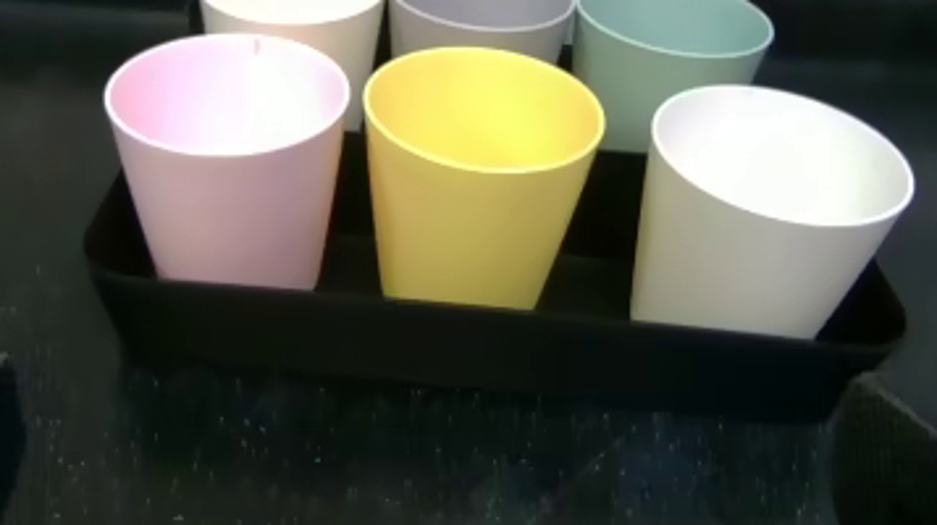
Operator: From the camera's view, compared with the pink cup, is the black plastic tray at column 565, row 347 right or left?
A: right B: left
Robot: A
Operator: In this photo, which way must the pink cup travel vertically to reach the black plastic tray at column 565, row 347: up or down?
A: down B: up
Robot: A
Operator: Is the 0.04 meters finger gap too small to fit the pink cup?
A: Yes B: No
Robot: A
